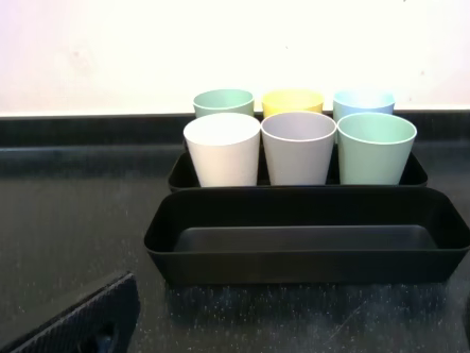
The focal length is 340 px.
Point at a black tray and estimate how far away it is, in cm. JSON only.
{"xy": [360, 234], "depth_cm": 34.4}
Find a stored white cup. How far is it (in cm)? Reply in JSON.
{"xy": [223, 133], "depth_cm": 37.8}
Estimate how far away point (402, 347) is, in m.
0.243
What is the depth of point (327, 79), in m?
0.490
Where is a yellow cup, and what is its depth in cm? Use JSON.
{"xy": [289, 100], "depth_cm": 44.4}
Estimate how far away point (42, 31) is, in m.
0.454
